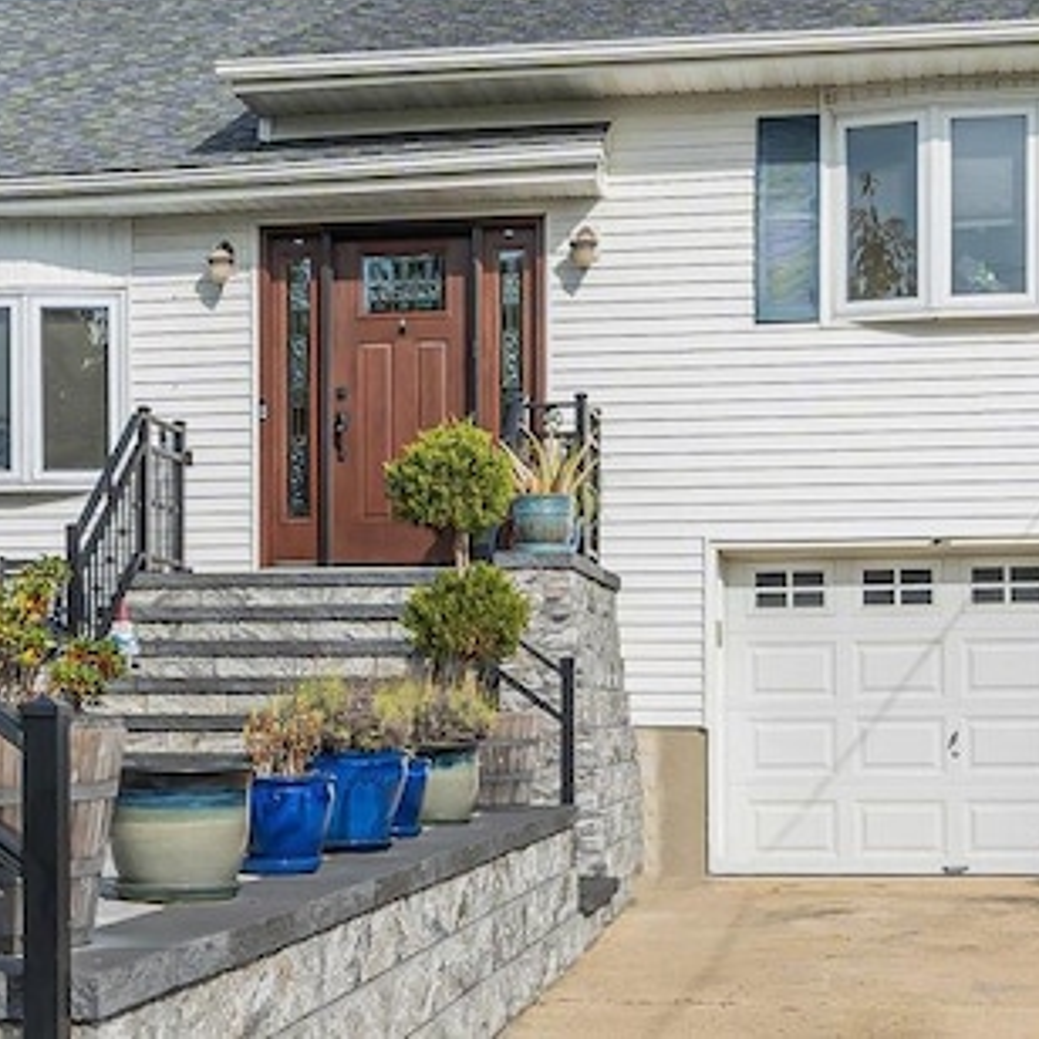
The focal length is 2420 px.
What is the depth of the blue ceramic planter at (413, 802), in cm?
917.2
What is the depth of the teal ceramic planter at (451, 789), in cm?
990.6
